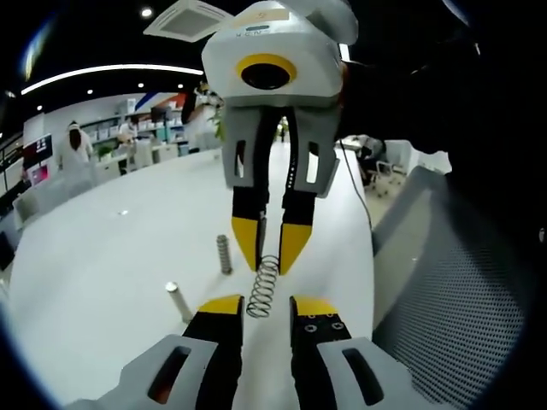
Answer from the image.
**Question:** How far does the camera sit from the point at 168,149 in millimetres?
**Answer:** 2514

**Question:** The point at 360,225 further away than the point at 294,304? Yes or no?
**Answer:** Yes

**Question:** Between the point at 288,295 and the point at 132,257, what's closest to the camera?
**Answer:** point at 288,295

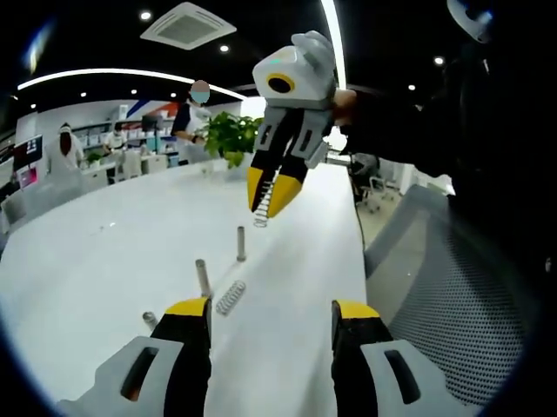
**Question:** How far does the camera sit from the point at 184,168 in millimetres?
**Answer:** 1179

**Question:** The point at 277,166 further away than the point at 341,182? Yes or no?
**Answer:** No

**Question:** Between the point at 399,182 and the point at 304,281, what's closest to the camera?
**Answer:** point at 304,281

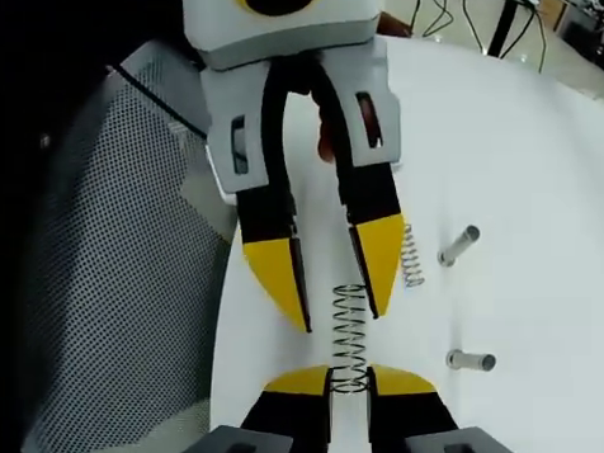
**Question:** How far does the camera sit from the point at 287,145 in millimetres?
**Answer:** 287

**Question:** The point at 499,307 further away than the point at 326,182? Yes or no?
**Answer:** No

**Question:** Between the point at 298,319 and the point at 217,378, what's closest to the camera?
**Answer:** point at 298,319

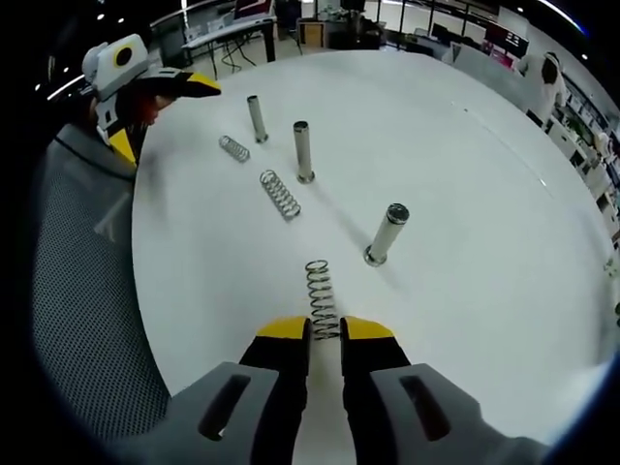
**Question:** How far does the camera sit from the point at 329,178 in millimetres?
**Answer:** 185

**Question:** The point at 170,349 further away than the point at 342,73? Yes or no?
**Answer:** No

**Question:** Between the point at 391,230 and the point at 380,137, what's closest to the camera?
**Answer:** point at 391,230

